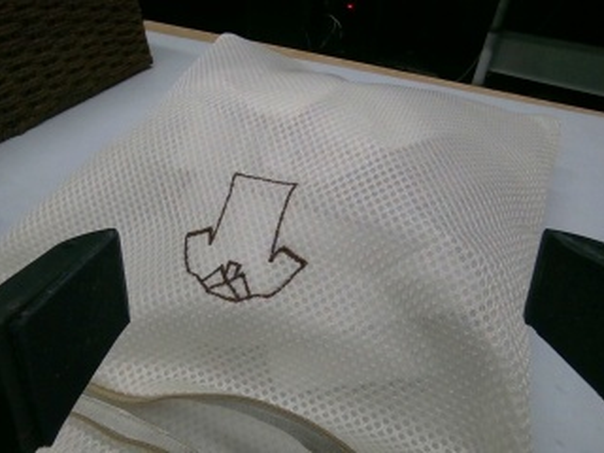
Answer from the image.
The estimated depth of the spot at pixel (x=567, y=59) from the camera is 136.3 cm.
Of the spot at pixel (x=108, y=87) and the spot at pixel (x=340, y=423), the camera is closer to the spot at pixel (x=340, y=423).
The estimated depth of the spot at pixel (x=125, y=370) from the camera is 18.9 cm.
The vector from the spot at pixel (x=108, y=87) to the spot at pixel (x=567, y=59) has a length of 147.5 cm.
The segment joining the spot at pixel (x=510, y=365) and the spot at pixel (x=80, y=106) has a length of 43.0 cm.
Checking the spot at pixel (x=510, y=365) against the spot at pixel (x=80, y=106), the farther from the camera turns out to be the spot at pixel (x=80, y=106).
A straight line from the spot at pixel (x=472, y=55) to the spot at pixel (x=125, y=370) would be 176.4 cm long.
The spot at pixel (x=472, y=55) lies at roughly 160.9 cm from the camera.
